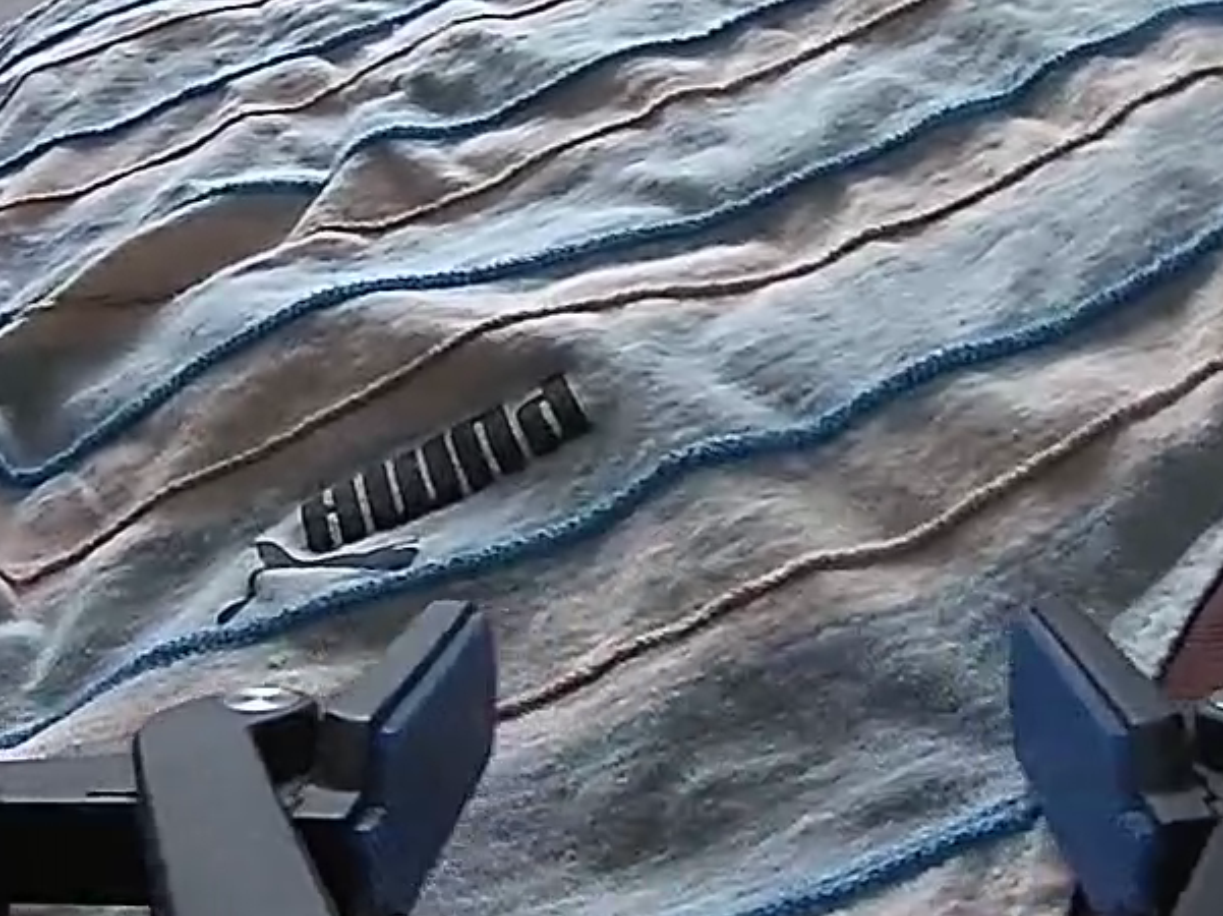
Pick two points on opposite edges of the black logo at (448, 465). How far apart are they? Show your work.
Real span ≈ 4.5 cm
Edges: (300, 538), (578, 403)
Apparent span = sqrt((578 - 300)^2 + (538 - 403)^2) = 309 px
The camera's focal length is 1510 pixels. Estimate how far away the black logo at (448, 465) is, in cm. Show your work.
Distance = focal length * real span / apparent span = 1510 * 4.5 / 309 = 22.0 cm
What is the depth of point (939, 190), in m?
0.253
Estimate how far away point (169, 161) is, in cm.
31.4
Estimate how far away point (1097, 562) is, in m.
0.178
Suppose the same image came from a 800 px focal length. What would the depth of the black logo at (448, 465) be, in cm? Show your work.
Distance = focal length * real span / apparent span = 800 * 4.5 / 309 = 11.7 cm
